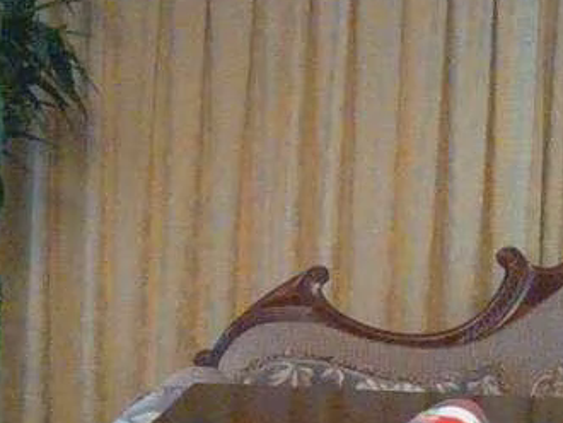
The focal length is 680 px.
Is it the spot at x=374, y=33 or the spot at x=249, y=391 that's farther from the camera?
spot at x=374, y=33

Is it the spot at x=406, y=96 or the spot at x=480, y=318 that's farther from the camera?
spot at x=406, y=96

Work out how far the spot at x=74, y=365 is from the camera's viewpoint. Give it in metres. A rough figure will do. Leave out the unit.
2.5

